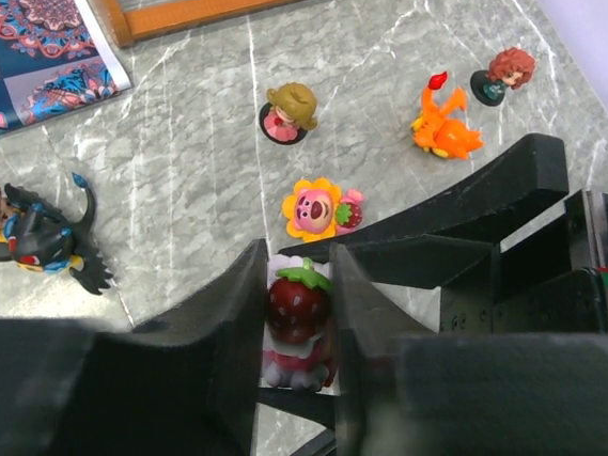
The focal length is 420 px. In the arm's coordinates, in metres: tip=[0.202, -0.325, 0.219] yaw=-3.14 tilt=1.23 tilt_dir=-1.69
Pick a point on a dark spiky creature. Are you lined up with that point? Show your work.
Dark spiky creature: pixel (48, 242)
Where the gripper would land if lowered vertically: (226, 302)
Offset right in the picture ≈ -0.118 m
Offset up in the picture ≈ 0.025 m
Picture right, in the arm's axes = (cos(yaw), sin(yaw)) = (cos(-3.14), sin(-3.14)) = (-1.000, -0.002)
Picture up, in the arm's axes = (-sin(yaw), cos(yaw)) = (0.002, -1.000)
Move = offset right × picture right + offset up × picture up = -0.118 × (-1.000, -0.002) + 0.025 × (0.002, -1.000) = (0.118, -0.025) m
New position = tip + move = (0.202, -0.325) + (0.118, -0.025) = (0.320, -0.350) m
Distance to move = √(0.118² + (-0.025)²) = 0.121 m
Lined up (within 0.02 m)? 0.121 ≥ 0.02, so no
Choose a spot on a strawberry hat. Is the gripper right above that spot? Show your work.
Strawberry hat: pixel (299, 312)
Where the gripper would land if lowered vertically: (226, 302)
Offset right in the picture ≈ -0.004 m
Offset up in the picture ≈ -0.021 m
Picture right, in the arm's axes = (cos(yaw), sin(yaw)) = (cos(-3.14), sin(-3.14)) = (-1.000, -0.002)
Picture up, in the arm's axes = (-sin(yaw), cos(yaw)) = (0.002, -1.000)
Move = offset right × picture right + offset up × picture up = -0.004 × (-1.000, -0.002) + (-0.021) × (0.002, -1.000) = (0.004, 0.021) m
New position = tip + move = (0.202, -0.325) + (0.004, 0.021) = (0.206, -0.304) m
Distance to move = √(0.004² + 0.021²) = 0.021 m
Lined up (within 0.02 m)? 0.021 ≥ 0.02, so no
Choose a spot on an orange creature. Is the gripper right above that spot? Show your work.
Orange creature: pixel (445, 130)
Where the gripper would land if lowered vertically: (226, 302)
Offset right in the picture ≈ 0.190 m
Offset up in the picture ≈ 0.168 m
Picture right, in the arm's axes = (cos(yaw), sin(yaw)) = (cos(-3.14), sin(-3.14)) = (-1.000, -0.002)
Picture up, in the arm's axes = (-sin(yaw), cos(yaw)) = (0.002, -1.000)
Move = offset right × picture right + offset up × picture up = 0.190 × (-1.000, -0.002) + 0.168 × (0.002, -1.000) = (-0.190, -0.168) m
New position = tip + move = (0.202, -0.325) + (-0.190, -0.168) = (0.012, -0.493) m
Distance to move = √((-0.190)² + (-0.168)²) = 0.254 m
Lined up (within 0.02 m)? 0.254 ≥ 0.02, so no
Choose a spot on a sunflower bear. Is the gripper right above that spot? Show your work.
Sunflower bear: pixel (318, 208)
Where the gripper would land if lowered vertically: (226, 302)
Offset right in the picture ≈ 0.063 m
Offset up in the picture ≈ 0.075 m
Picture right, in the arm's axes = (cos(yaw), sin(yaw)) = (cos(-3.14), sin(-3.14)) = (-1.000, -0.002)
Picture up, in the arm's axes = (-sin(yaw), cos(yaw)) = (0.002, -1.000)
Move = offset right × picture right + offset up × picture up = 0.063 × (-1.000, -0.002) + 0.075 × (0.002, -1.000) = (-0.063, -0.075) m
New position = tip + move = (0.202, -0.325) + (-0.063, -0.075) = (0.139, -0.400) m
Distance to move = √((-0.063)² + (-0.075)²) = 0.098 m
Lined up (within 0.02 m)? 0.098 ≥ 0.02, so no
